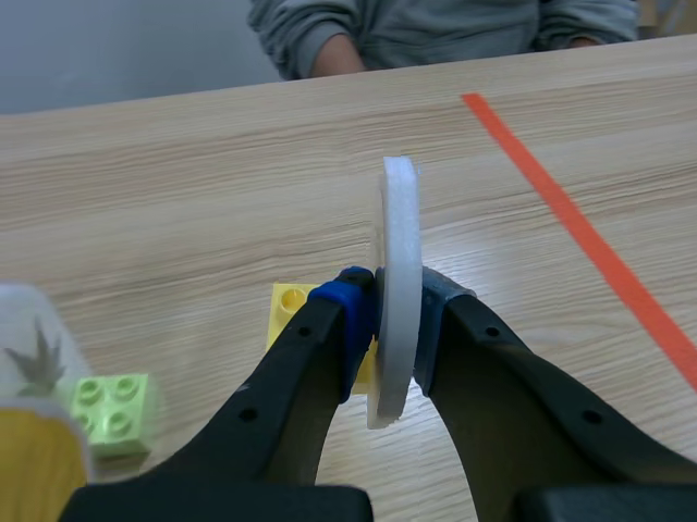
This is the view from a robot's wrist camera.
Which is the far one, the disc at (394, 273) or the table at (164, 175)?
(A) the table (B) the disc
A
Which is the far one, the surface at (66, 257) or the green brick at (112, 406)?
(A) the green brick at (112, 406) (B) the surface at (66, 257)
B
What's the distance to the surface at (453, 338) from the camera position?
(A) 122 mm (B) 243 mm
A
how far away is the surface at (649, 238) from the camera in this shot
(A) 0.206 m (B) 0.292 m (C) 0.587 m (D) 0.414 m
B
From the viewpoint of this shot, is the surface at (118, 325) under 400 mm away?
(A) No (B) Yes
B
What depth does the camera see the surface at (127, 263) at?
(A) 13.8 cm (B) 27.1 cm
B
